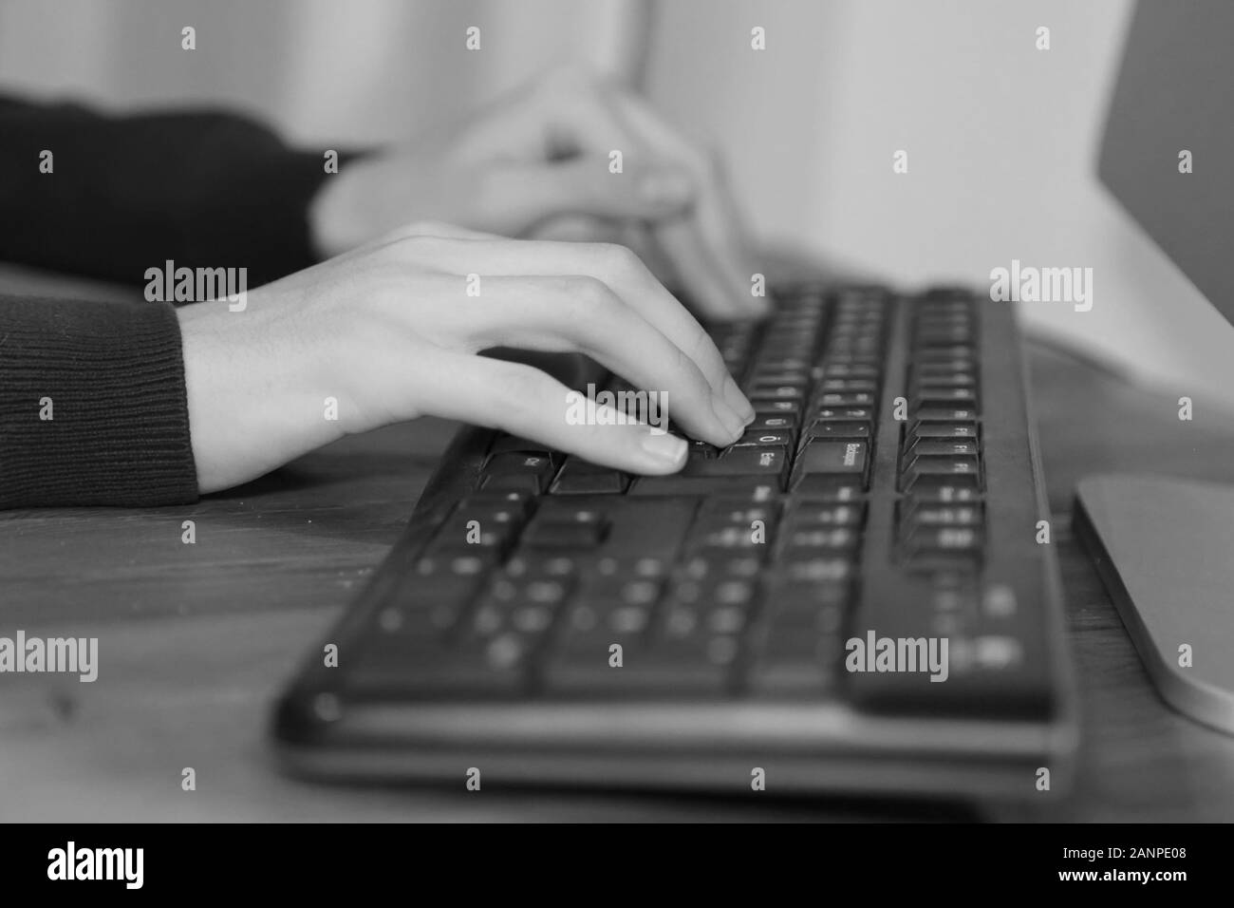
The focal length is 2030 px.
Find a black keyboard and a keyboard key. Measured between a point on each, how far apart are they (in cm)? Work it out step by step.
Black keyboard: pixel (732, 587), depth: about 44.2 cm
Keyboard key: pixel (517, 473), depth: about 52.6 cm
Difference in the image plane: about 5.6 cm
Depth difference = 52.6 - 44.2 = 8.4 cm
Distance = sqrt(difference in the image plane^2 + depth difference^2) = sqrt(5.6^2 + 8.4^2) = 10.1 cm
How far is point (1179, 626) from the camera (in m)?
0.482
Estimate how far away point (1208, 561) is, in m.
0.522
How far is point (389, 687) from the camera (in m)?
0.418
